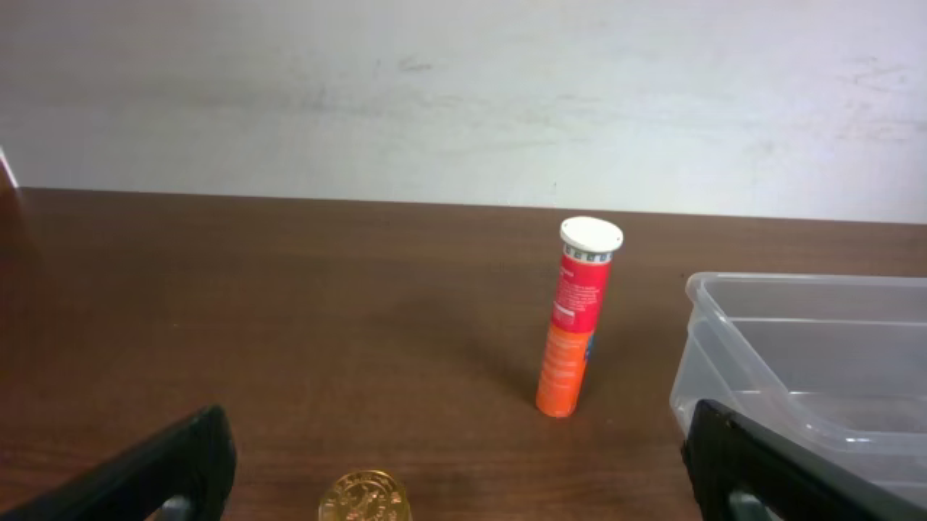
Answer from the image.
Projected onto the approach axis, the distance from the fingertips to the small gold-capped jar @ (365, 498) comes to 0.101 m.
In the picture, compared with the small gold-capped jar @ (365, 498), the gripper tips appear higher.
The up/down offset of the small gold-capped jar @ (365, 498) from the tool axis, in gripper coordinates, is 0.156 m down.
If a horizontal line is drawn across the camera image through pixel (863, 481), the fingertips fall above it.
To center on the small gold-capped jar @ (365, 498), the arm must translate left.
